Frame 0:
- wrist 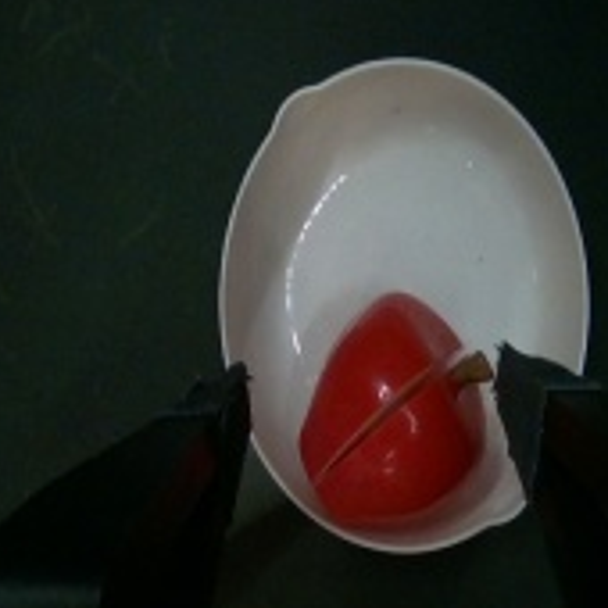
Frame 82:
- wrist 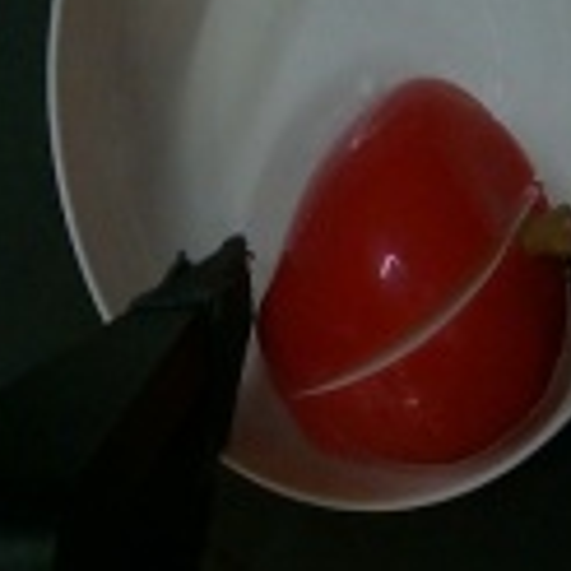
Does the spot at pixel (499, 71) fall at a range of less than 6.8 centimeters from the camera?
No
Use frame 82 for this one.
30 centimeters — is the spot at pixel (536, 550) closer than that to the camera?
Yes
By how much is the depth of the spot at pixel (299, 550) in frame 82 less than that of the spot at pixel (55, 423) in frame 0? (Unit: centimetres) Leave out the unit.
4.1
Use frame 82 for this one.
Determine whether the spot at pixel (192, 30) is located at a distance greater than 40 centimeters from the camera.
No
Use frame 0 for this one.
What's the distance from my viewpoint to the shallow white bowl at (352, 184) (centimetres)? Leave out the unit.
19.8
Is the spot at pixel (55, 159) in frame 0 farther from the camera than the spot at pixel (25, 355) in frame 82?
Yes
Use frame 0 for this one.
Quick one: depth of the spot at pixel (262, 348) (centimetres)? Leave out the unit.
19.3
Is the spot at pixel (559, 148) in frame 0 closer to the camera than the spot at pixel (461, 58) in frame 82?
No
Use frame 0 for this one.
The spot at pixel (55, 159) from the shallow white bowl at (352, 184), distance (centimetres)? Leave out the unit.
11.0
